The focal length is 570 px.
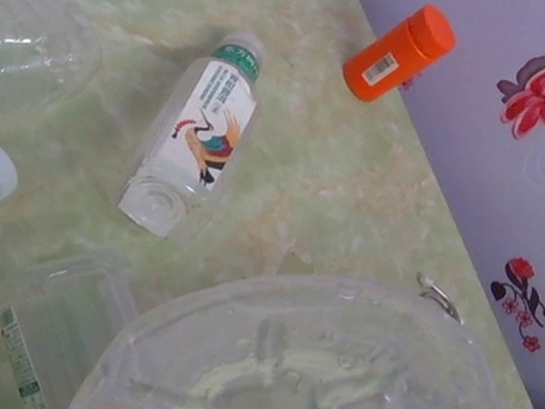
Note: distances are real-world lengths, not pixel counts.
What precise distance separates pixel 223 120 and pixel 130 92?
8.3 centimetres

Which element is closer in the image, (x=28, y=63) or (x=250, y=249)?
(x=28, y=63)

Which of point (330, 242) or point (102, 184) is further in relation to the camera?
point (330, 242)

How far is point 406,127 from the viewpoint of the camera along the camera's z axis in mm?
671

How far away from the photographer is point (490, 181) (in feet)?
2.286

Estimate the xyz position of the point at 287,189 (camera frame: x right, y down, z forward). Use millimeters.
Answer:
(13, -12, 491)

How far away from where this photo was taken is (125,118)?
407 millimetres

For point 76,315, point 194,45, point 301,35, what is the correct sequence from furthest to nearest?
1. point 301,35
2. point 194,45
3. point 76,315

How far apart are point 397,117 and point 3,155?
475 millimetres

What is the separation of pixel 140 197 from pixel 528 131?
496 millimetres

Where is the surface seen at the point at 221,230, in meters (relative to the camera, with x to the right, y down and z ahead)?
(-0.038, 0.020, 0.426)

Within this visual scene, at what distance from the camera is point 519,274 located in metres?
0.687

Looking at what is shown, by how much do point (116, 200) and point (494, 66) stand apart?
0.500 m

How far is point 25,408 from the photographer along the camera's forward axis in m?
0.275

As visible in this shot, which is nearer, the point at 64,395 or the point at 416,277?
the point at 64,395

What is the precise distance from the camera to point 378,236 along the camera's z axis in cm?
55.3

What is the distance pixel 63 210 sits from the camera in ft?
1.148

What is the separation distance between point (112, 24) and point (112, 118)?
8.2 centimetres

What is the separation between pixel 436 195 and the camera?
2.158ft

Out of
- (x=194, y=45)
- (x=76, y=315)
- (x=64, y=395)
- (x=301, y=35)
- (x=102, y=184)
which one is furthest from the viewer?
(x=301, y=35)

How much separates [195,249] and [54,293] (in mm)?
126

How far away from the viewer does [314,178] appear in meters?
0.521

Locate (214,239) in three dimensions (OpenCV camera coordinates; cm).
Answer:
(-4.2, 2.6, 41.9)
